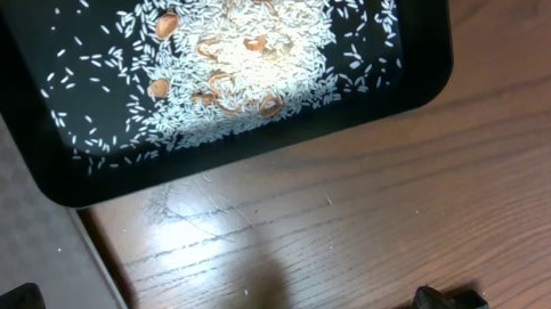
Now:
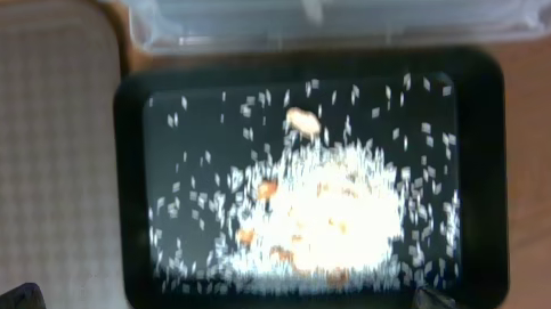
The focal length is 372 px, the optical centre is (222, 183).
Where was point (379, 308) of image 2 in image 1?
[320, 127]
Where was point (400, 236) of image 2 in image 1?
[332, 42]
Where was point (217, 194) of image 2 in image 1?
[112, 51]
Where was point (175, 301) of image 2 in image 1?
[105, 182]
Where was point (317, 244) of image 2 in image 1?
[241, 76]
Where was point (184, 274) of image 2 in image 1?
[107, 153]
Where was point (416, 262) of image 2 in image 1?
[354, 68]
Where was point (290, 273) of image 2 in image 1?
[219, 116]
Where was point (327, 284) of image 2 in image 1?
[263, 116]
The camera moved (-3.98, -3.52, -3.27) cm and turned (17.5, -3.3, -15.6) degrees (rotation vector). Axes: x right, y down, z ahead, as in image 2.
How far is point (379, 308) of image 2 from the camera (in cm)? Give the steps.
Match in image 1: (320, 127)
Lens distortion: small
Corrected for the turn = (320, 127) rotated by (-17.5, 3.3, 15.6) degrees = (341, 273)
Shift in x = 341 - 379 = -38 px
Pixels from centre = 341 - 222 = 119 px
Depth = (focal length × move right - pixels from centre × move ahead) / shift = (372 × (-3.98) - 119 × (-3.27)) / (-38) = (-1480.56 - (-389.13)) / (-38) = -1091.43 / (-38) = 28.7 cm
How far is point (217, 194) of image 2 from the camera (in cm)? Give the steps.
Match in image 1: (112, 51)
Lens distortion: small
Corrected for the turn = (112, 51) rotated by (-17.5, 3.3, 15.6) degrees = (163, 150)
Shift in x = 163 - 217 = -54 px
Pixels from centre = 163 - 222 = -59 px
Depth = (focal length × move right - pixels from centre × move ahead) / shift = (372 × (-3.98) - (-59) × (-3.27)) / (-54) = (-1480.56 - 192.93) / (-54) = -1673.49 / (-54) = 31.0 cm
